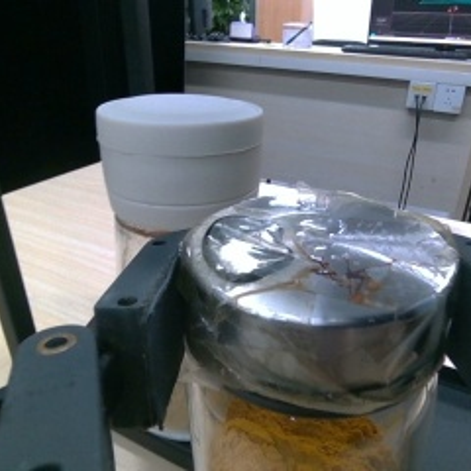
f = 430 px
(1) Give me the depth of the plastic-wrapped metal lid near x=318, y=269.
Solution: ~3.0 in
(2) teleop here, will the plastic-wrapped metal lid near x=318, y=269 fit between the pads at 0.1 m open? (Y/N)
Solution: Y
